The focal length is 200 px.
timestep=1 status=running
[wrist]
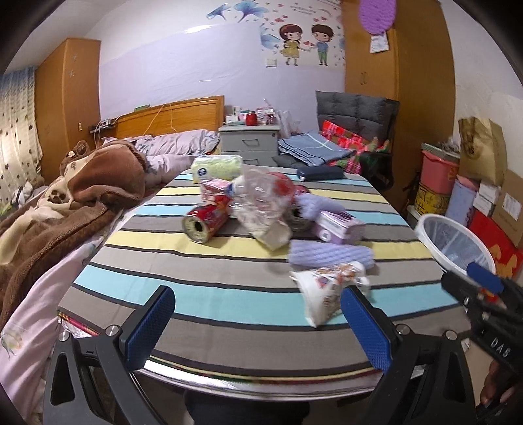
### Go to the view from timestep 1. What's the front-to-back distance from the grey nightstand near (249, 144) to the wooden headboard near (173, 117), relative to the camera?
18.9 centimetres

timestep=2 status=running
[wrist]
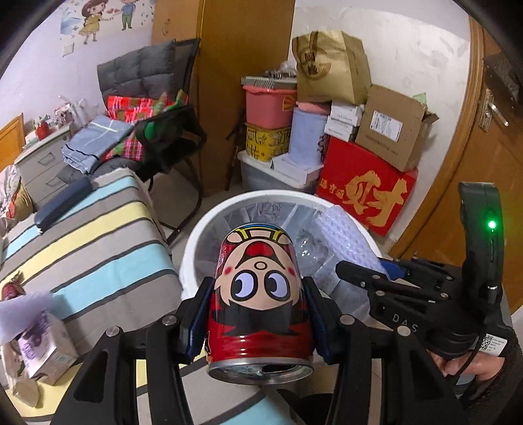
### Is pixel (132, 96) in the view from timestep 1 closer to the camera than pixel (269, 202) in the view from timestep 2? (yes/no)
no

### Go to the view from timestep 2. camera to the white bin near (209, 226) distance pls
24.4 centimetres

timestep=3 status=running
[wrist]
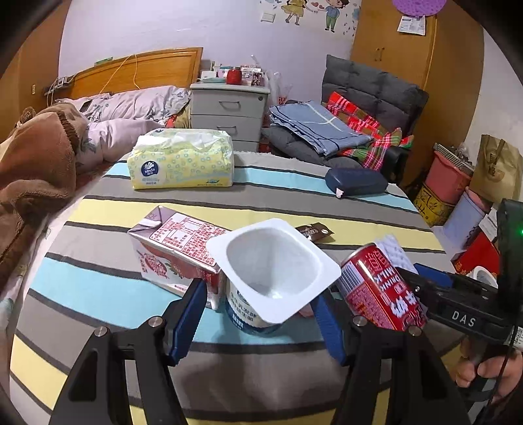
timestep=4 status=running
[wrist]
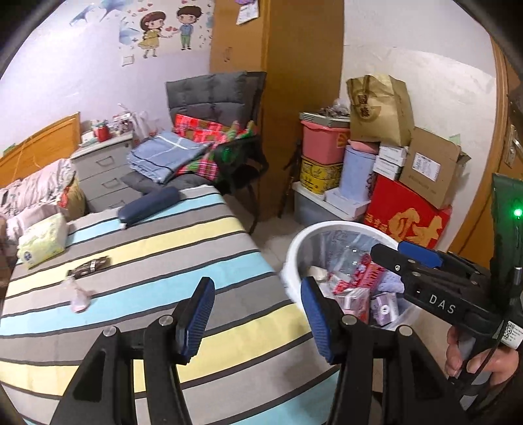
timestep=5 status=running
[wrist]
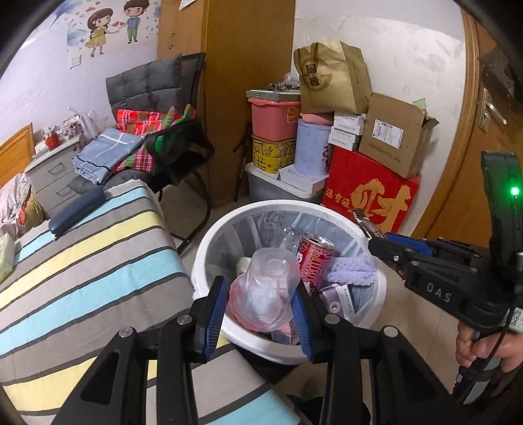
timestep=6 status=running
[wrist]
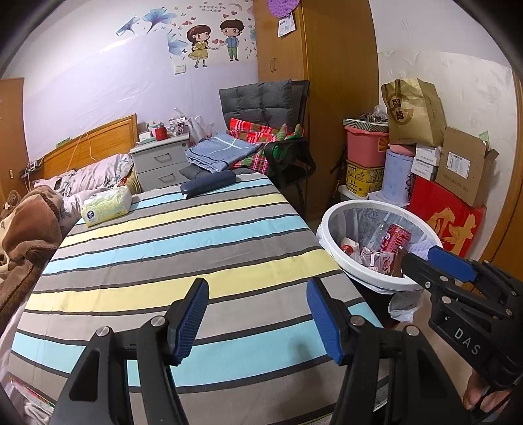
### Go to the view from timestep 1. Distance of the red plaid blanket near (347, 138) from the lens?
88.6 centimetres

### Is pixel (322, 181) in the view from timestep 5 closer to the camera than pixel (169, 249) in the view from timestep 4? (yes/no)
no

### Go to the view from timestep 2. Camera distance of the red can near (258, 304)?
7.9 centimetres

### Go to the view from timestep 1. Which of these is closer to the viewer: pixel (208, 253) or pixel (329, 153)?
pixel (208, 253)

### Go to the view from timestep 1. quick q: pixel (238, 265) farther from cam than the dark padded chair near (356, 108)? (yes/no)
no

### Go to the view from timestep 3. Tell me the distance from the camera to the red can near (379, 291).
12.1 centimetres

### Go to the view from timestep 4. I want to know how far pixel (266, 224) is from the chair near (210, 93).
79.0 centimetres

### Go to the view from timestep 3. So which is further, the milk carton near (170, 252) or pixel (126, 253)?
pixel (126, 253)

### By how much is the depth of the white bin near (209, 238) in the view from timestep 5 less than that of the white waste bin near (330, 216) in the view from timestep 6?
9.5 centimetres

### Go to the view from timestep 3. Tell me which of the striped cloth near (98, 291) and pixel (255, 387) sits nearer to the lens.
pixel (255, 387)

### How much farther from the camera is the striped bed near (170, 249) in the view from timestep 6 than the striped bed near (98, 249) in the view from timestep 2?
10.2 centimetres

